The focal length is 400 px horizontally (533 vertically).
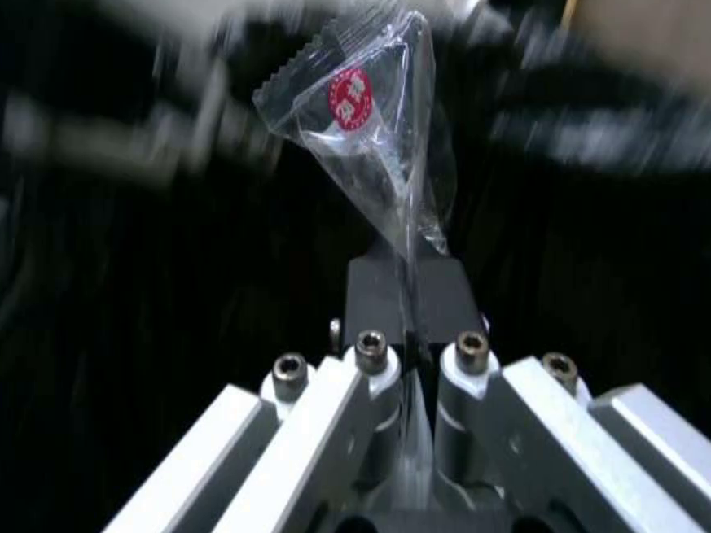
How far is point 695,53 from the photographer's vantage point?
583 millimetres

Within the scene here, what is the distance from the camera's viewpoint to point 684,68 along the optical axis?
1.953 ft

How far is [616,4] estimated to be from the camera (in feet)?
2.236

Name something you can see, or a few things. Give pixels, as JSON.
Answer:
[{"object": "clear wrapper", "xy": [368, 146]}]

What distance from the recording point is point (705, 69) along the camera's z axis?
574 millimetres

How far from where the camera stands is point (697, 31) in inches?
22.87

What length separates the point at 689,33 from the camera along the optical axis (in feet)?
1.936

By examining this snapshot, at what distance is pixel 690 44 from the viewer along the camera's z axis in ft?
1.933
